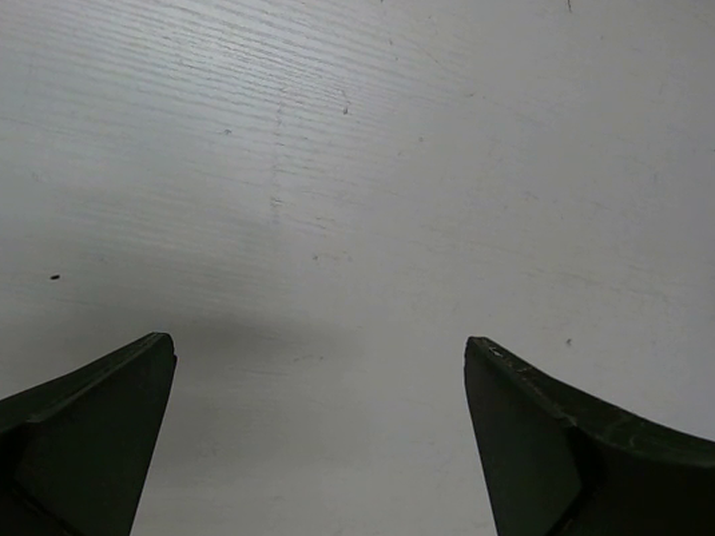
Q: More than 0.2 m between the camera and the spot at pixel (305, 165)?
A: yes
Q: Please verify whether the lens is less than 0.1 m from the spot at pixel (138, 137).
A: no
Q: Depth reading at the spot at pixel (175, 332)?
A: 0.249 m
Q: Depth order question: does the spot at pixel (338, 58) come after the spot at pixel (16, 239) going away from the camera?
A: yes
